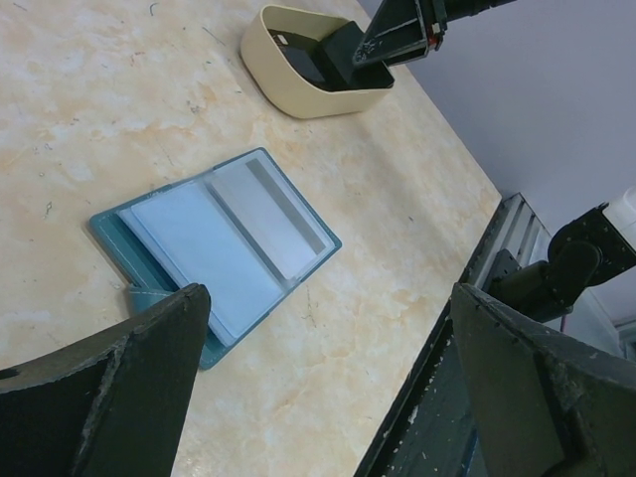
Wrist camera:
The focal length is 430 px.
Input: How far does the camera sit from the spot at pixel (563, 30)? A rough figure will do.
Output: ~0.61 m.
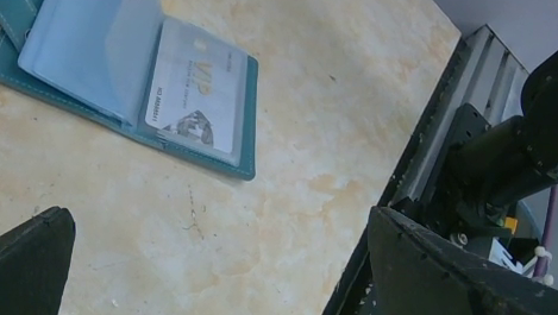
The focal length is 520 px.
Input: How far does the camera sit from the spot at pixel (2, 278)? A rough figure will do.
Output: ~0.10 m.
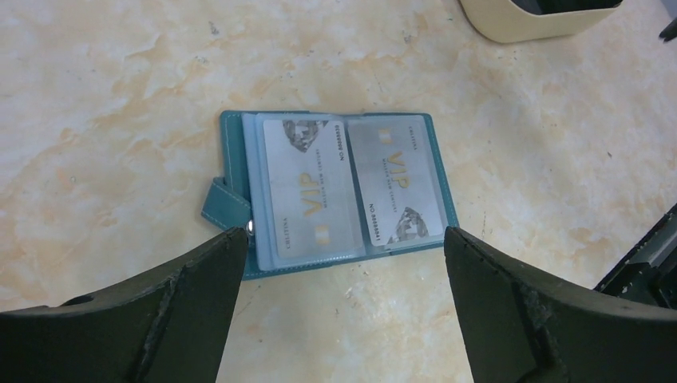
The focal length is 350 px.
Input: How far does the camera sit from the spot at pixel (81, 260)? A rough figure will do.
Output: ~0.17 m.
